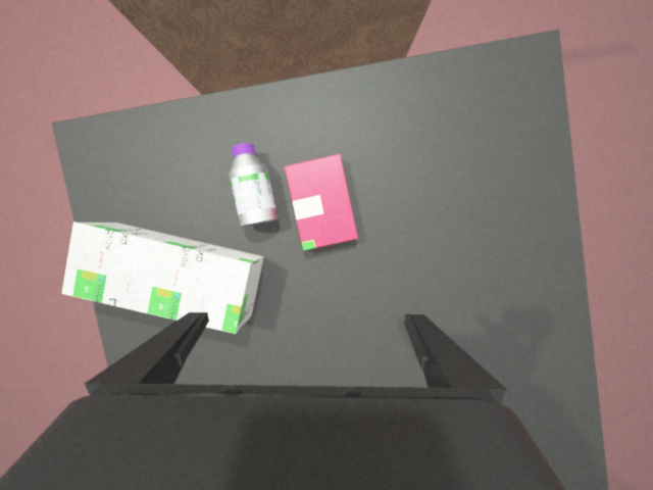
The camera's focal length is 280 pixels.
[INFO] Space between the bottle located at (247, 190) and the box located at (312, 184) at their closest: 1.0 inches
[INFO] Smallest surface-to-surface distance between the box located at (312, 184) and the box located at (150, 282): 2.4 inches
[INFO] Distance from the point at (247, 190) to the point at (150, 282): 6.4 inches
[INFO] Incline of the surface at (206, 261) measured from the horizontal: 0°
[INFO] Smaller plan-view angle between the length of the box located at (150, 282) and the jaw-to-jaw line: 13°
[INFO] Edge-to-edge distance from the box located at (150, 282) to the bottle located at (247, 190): 1.5 inches
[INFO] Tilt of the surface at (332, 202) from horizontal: 0°
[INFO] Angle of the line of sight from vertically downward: 4°
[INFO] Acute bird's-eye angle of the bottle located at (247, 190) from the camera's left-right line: 78°
